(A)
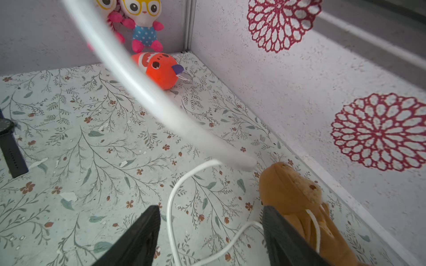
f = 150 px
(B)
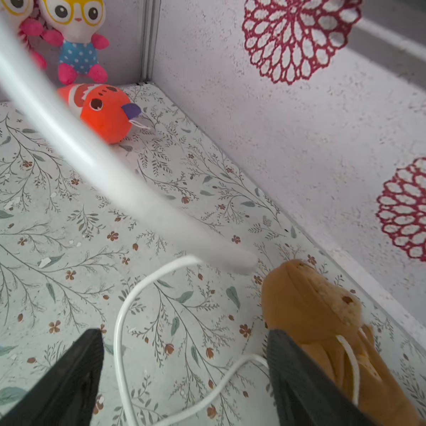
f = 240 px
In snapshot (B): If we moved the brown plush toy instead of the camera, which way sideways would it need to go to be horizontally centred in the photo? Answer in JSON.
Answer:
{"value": "left"}
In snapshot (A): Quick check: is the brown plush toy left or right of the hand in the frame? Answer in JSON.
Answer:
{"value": "right"}
